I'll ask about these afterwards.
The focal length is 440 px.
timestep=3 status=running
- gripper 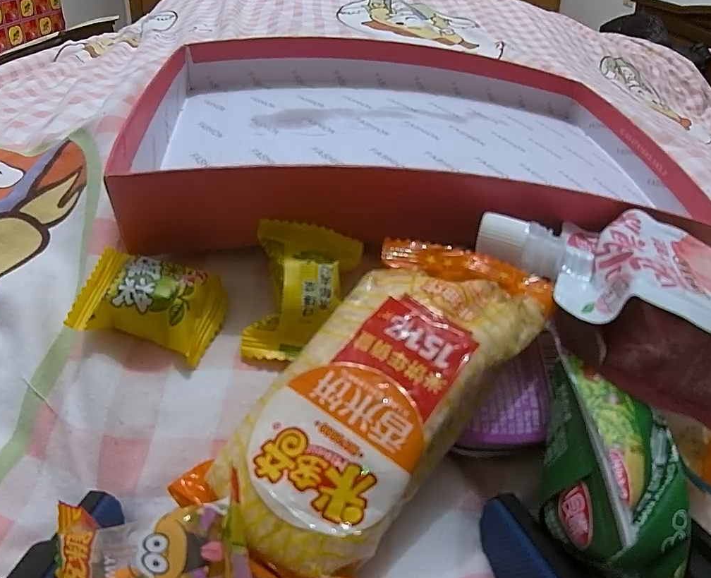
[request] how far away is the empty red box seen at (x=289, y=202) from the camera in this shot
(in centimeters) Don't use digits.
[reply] Thirteen centimetres.
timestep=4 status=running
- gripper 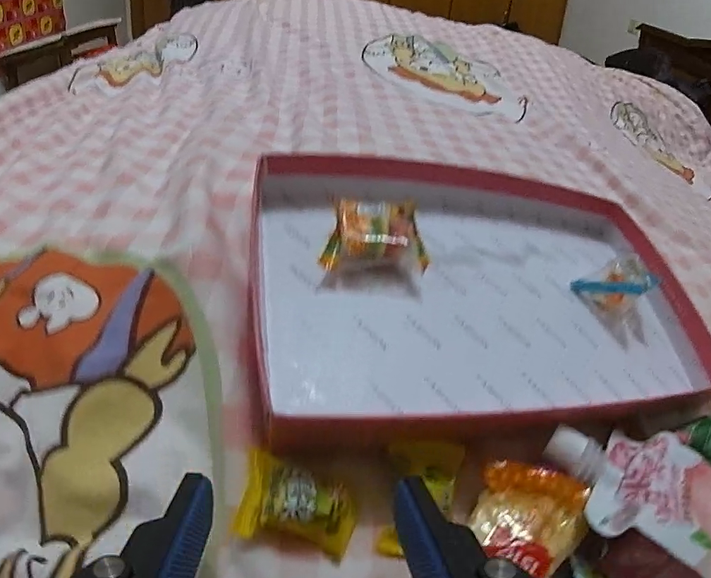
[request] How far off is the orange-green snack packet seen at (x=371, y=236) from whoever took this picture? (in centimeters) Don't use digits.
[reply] Twenty-two centimetres.
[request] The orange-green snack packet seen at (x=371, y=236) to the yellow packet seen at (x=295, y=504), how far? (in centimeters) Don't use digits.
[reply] Fourteen centimetres.
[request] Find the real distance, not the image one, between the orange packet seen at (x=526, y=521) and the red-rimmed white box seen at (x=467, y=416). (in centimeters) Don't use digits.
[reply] Four centimetres.
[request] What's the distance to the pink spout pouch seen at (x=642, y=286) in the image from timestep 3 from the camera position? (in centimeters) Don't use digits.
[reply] Nine centimetres.
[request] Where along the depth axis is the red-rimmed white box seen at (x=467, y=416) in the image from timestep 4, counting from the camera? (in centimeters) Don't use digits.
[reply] Fourteen centimetres.
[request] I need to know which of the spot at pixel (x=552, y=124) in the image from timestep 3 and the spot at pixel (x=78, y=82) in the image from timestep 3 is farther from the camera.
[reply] The spot at pixel (x=78, y=82) in the image from timestep 3.
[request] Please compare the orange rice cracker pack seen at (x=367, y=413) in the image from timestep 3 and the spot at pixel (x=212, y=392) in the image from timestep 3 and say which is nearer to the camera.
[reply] The orange rice cracker pack seen at (x=367, y=413) in the image from timestep 3.
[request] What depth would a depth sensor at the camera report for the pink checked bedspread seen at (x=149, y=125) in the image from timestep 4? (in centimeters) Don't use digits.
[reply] Thirty-eight centimetres.
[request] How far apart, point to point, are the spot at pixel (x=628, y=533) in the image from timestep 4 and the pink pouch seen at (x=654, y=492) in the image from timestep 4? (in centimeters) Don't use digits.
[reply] Two centimetres.
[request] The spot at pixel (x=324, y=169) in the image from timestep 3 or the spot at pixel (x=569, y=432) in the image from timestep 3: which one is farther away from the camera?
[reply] The spot at pixel (x=324, y=169) in the image from timestep 3.
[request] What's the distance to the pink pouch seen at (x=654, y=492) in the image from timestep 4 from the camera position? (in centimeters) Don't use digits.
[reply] Twelve centimetres.
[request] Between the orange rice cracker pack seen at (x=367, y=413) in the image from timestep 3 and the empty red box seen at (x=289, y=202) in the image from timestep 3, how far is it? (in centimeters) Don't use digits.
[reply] Seven centimetres.
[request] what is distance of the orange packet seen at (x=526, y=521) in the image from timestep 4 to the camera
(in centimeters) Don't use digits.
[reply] Thirteen centimetres.
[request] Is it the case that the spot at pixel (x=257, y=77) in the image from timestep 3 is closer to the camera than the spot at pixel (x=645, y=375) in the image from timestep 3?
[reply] No.
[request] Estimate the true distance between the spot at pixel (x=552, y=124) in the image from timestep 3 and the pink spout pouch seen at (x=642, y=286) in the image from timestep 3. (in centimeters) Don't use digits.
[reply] Twenty-three centimetres.
